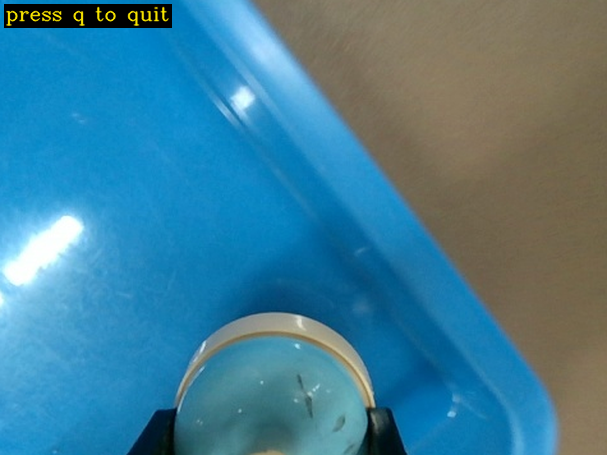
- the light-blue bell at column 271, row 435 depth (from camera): 12 centimetres.
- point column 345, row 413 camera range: 13 centimetres.
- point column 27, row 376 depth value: 17 centimetres.
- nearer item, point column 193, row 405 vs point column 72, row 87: Point column 193, row 405.
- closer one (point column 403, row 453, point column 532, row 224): Point column 403, row 453.
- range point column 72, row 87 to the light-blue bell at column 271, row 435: 12 centimetres.
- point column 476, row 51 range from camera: 16 centimetres.
